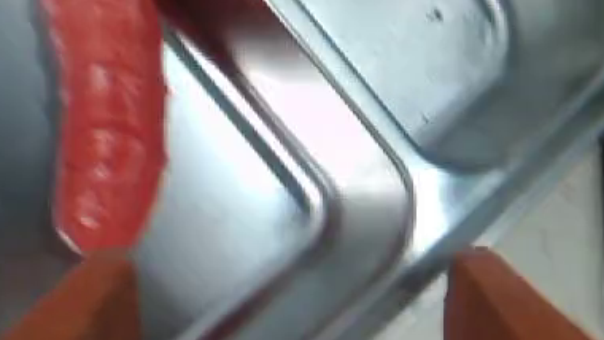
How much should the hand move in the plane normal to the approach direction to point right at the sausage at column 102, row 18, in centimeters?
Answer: 4.7 cm left; 2.3 cm up
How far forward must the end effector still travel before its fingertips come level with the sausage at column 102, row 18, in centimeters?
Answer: 9.0 cm
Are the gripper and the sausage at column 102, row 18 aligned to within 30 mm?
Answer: No
